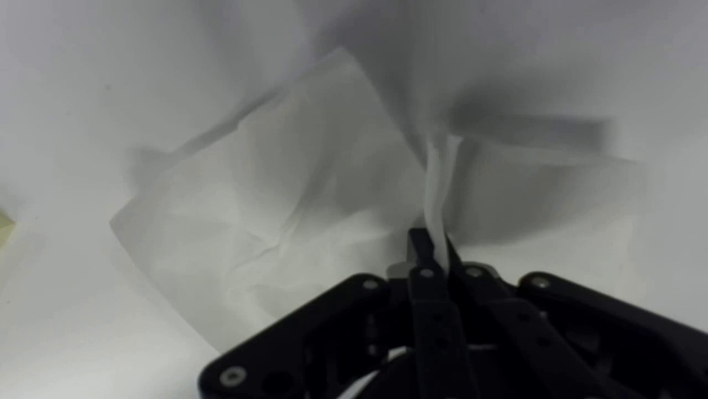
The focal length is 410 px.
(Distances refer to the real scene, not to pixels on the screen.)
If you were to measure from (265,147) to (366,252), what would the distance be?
6.1 centimetres

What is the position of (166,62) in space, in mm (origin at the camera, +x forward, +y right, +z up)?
(155, -72, 53)

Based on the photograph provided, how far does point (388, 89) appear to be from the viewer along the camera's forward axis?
15.5 centimetres

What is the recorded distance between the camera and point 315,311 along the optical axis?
0.107m

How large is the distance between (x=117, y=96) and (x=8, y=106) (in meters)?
0.046

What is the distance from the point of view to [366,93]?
0.156 m

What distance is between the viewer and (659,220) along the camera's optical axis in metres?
0.168

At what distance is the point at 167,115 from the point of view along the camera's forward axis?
0.530 feet

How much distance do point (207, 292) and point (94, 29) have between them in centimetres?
11.5

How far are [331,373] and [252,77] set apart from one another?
11.0 cm

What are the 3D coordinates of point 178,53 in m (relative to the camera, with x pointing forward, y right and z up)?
(0.153, -0.067, 0.056)

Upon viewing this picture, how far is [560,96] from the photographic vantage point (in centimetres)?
15.3

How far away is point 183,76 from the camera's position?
156 millimetres

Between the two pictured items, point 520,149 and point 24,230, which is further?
point 24,230

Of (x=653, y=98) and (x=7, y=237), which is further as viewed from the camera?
(x=7, y=237)

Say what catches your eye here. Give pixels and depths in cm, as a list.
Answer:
- thin white sheet (287,221): 17.5 cm

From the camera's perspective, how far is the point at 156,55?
0.505ft
